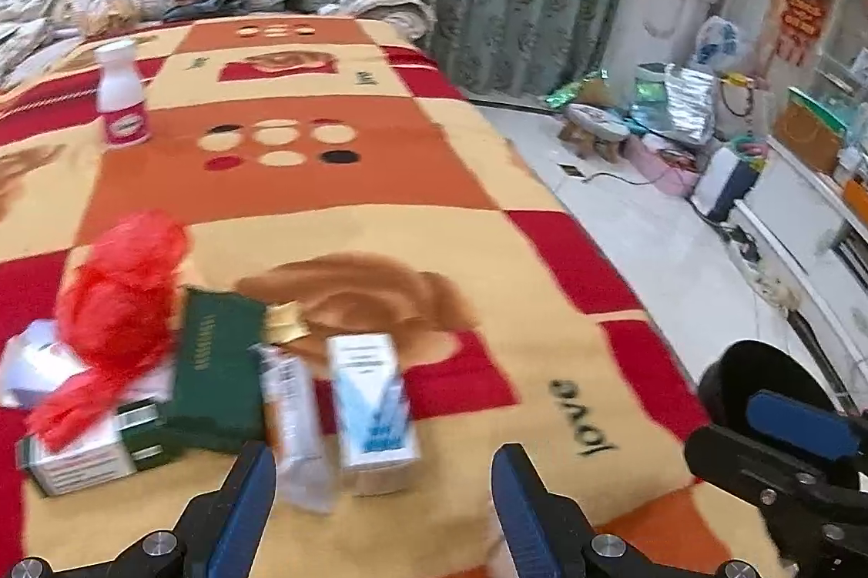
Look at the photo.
> Turned upside down by a half turn, would the image show the red plastic bag @ x=124, y=292 in its right half?
yes
> If the camera swivels sideways, in which direction, right or left, does the white-green box @ x=82, y=454 get centred before it is lost?
left
> Would a person facing the camera need to reach to their right to get the dark green packet @ x=220, y=369?
yes
